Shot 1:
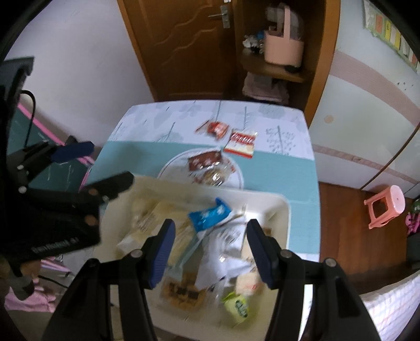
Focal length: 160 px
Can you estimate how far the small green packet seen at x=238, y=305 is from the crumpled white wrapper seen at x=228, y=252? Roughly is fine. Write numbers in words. one hundred eleven millimetres
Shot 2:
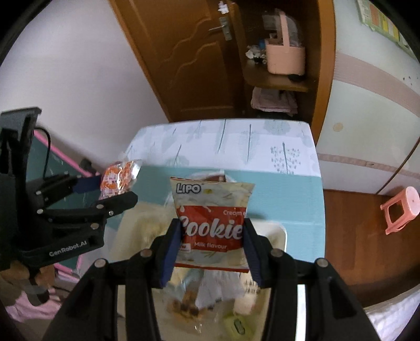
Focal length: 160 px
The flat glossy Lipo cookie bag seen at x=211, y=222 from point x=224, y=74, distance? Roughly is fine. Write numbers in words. one thousand two hundred eighty-eight millimetres
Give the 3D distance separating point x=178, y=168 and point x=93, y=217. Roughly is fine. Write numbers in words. three hundred fifty-four millimetres
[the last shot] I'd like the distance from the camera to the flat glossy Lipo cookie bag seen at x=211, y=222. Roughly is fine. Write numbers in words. one hundred twelve millimetres
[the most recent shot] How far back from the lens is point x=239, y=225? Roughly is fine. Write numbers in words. one hundred nine millimetres
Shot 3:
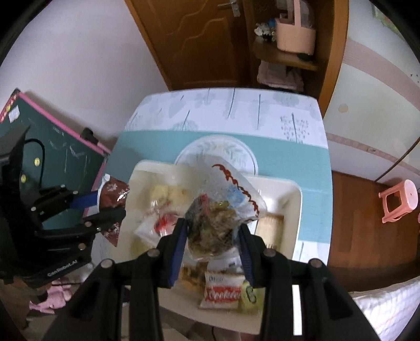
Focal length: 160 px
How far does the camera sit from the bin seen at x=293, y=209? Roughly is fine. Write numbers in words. two hundred thirty-nine millimetres
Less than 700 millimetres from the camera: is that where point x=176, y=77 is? no
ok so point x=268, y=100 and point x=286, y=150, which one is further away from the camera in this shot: point x=268, y=100
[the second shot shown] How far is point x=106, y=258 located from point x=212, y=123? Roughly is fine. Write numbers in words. five hundred fifty-two millimetres
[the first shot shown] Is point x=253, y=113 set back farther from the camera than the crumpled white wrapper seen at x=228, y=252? yes
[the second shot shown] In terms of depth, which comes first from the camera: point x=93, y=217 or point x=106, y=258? point x=93, y=217
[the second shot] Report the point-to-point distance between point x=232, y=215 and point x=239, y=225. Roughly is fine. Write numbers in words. eight millimetres
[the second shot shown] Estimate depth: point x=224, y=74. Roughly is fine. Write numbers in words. one thousand sixty-one millimetres
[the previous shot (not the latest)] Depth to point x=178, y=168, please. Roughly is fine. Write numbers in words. four hundred fifty-three millimetres
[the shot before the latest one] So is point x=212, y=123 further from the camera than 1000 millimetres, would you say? no
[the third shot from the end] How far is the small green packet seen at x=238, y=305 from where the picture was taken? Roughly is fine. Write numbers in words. two hundred ten millimetres
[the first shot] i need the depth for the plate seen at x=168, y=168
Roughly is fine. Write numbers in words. three hundred ninety millimetres
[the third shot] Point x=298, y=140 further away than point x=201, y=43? no
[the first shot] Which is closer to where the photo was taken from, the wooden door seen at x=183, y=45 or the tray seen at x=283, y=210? the tray
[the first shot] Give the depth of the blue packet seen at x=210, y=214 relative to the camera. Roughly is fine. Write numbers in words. two hundred sixty-five millimetres
